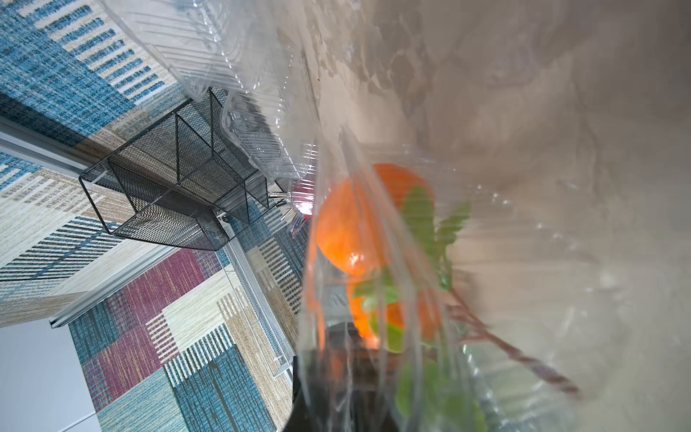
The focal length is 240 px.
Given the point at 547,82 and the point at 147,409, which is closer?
the point at 547,82

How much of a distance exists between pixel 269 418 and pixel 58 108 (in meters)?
0.802

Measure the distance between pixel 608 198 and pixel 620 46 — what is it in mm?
46

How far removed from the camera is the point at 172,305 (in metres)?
0.774

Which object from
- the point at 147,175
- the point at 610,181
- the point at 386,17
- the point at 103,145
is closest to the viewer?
the point at 610,181

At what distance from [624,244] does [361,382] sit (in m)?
0.105

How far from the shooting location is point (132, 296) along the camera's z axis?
78.3 cm

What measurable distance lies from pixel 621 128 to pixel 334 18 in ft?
0.594

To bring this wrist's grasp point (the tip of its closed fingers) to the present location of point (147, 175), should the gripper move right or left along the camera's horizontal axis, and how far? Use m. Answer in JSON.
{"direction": "left", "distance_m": 0.409}

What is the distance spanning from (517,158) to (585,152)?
2.7 centimetres

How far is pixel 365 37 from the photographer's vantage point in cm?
16.1

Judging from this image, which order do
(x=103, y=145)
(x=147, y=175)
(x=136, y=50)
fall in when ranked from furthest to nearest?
(x=147, y=175), (x=103, y=145), (x=136, y=50)

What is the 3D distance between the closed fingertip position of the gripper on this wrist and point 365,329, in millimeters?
43

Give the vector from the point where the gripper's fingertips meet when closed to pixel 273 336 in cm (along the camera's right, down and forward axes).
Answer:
(-20.1, 28.7, 62.2)

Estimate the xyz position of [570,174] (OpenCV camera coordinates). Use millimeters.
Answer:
(87, -14, 92)

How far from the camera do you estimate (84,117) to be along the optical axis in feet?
1.262

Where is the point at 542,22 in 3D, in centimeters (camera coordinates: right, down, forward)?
(6.3, -5.6, 7.5)

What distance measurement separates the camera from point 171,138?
483mm

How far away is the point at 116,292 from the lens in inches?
31.01

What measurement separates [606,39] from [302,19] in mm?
238

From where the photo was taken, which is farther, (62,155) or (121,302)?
(121,302)

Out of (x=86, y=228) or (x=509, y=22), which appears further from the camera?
(x=86, y=228)

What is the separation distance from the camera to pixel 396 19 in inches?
5.07

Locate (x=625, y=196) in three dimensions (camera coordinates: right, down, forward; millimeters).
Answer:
(94, -6, 80)

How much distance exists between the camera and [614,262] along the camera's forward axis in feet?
0.312

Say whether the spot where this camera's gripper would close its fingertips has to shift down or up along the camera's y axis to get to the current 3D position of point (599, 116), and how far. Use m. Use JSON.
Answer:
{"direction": "up", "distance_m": 0.079}

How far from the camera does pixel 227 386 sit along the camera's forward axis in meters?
0.721
